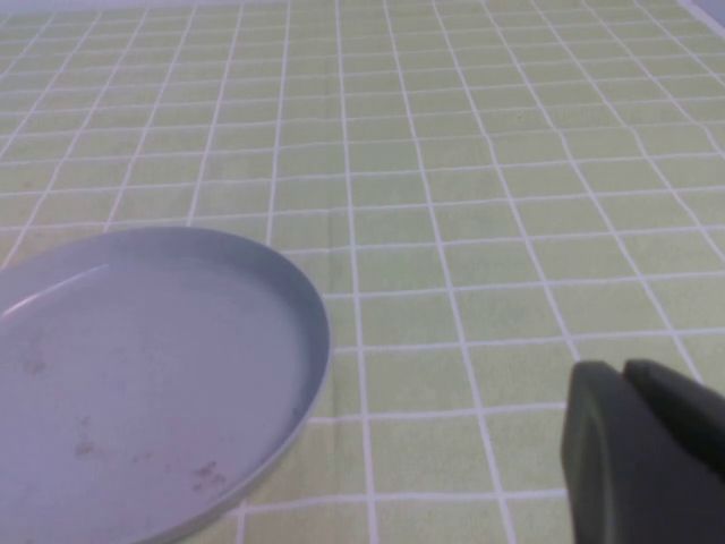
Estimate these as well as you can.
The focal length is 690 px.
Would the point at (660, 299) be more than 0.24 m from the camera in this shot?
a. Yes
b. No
a.
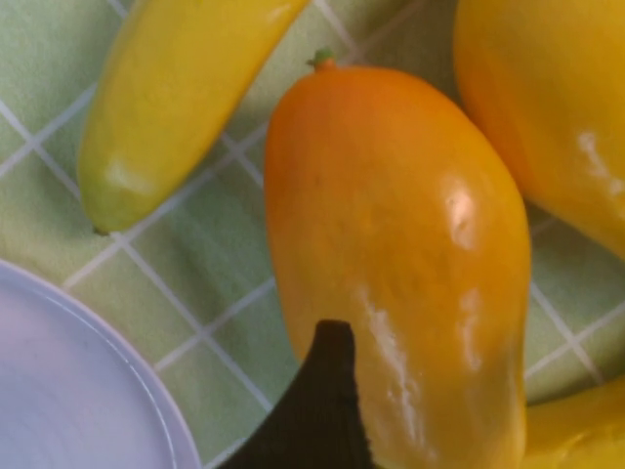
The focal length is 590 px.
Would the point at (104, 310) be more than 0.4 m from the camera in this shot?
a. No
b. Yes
a.
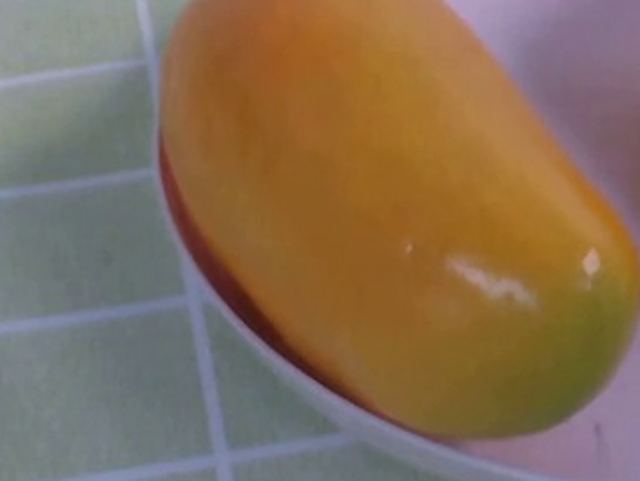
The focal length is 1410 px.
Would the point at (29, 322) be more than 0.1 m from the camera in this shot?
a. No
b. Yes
b.
